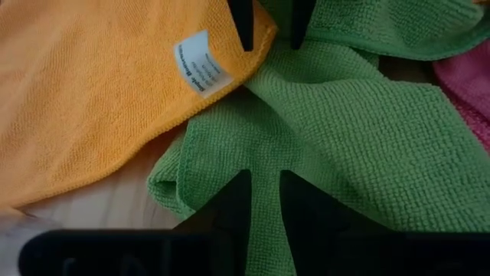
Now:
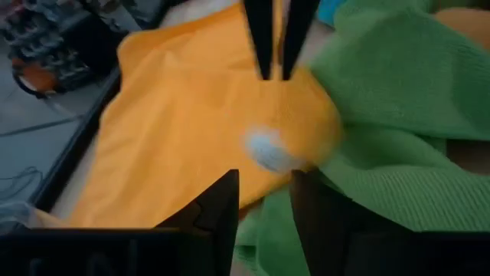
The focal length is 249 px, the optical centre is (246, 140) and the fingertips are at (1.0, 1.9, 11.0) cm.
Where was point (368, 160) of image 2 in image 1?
[302, 78]
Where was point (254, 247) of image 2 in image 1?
[174, 182]
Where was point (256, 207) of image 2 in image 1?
[178, 139]
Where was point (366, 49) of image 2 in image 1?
out of view
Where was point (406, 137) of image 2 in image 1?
[343, 50]
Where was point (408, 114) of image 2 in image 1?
[346, 23]
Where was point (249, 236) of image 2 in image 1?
[168, 171]
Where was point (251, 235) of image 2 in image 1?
[170, 169]
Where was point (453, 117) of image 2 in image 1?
[388, 32]
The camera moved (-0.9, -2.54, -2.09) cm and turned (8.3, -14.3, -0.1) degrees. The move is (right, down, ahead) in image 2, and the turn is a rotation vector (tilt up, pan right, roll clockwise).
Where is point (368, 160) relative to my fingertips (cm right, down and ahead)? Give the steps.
In image 1: (302, 78)
Lens distortion: small
Corrected for the turn = (302, 78) rotated by (-8.3, 14.3, 0.1) degrees = (370, 112)
Shift in y = 112 - 160 = -48 px
Pixels from centre = 112 - 140 = -28 px
Depth = (focal length * move down - pixels from centre * move ahead) / shift = (249 * (-2.54) - (-28) * (-2.09)) / (-48) = (-632.46 - 58.52) / (-48) = -690.98 / (-48) = 14.4 cm
Right of the camera = (x - centre x) * depth / focal length = (368 - 246) * 14.4 / 249 = 7.1 cm
Down from the camera = (y - centre y) * depth / focal length = (160 - 140) * 14.4 / 249 = 1.2 cm
From the fingertips = (right, down, depth) - fingertips = (7.1, 1.2, 14.4) - (1.0, 1.9, 11.0) = (6.1, -0.7, 3.4) cm
Between the fingers? no
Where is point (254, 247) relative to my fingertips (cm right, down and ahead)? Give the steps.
In image 1: (174, 182)
Lens distortion: small
Corrected for the turn = (174, 182) rotated by (-8.3, 14.3, 0.1) degrees = (237, 218)
Shift in y = 218 - 247 = -29 px
Pixels from centre = 218 - 140 = 78 px
Depth = (focal length * move down - pixels from centre * move ahead) / shift = (249 * (-2.54) - 78 * (-2.09)) / (-29) = (-632.46 - (-163.02)) / (-29) = -469.44 / (-29) = 16.2 cm
Right of the camera = (x - centre x) * depth / focal length = (254 - 246) * 16.2 / 249 = 0.5 cm
Down from the camera = (y - centre y) * depth / focal length = (247 - 140) * 16.2 / 249 = 7.0 cm
From the fingertips = (right, down, depth) - fingertips = (0.5, 7.0, 16.2) - (1.0, 1.9, 11.0) = (-0.5, 5.1, 5.2) cm
Between the fingers? no
